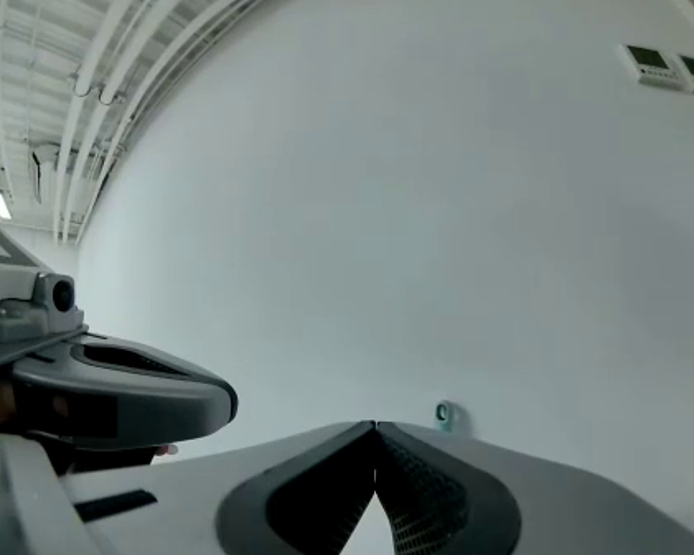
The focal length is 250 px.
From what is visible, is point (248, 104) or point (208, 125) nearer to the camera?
point (248, 104)

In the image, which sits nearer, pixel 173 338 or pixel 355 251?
pixel 355 251

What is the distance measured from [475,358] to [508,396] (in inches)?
2.49

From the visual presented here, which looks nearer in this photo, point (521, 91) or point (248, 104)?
point (521, 91)

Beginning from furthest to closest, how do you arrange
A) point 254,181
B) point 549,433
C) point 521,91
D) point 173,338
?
1. point 173,338
2. point 254,181
3. point 521,91
4. point 549,433

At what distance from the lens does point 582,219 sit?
0.22 m

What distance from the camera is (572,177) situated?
227 millimetres

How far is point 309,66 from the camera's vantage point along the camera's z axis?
500 mm

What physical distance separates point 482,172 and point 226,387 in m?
0.35

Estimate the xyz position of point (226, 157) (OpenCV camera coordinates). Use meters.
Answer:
(-0.321, -0.316, 0.606)

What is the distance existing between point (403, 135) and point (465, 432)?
43.7cm

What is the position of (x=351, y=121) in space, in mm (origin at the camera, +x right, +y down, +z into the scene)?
(3, -280, 409)

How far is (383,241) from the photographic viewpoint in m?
0.35

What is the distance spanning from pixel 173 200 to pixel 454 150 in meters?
0.87

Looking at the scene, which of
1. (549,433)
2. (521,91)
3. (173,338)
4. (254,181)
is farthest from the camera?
(173,338)

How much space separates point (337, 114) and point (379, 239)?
273mm

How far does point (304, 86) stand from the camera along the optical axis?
49.3 centimetres

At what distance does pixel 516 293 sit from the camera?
25.3 centimetres

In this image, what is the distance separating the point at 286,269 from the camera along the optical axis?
0.44 meters

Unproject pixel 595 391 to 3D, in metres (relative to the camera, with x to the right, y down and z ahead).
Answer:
(0.286, 0.131, 0.187)

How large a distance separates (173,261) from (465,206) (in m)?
0.79

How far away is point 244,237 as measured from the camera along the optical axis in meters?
0.51

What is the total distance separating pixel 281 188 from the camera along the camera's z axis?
18.65 inches
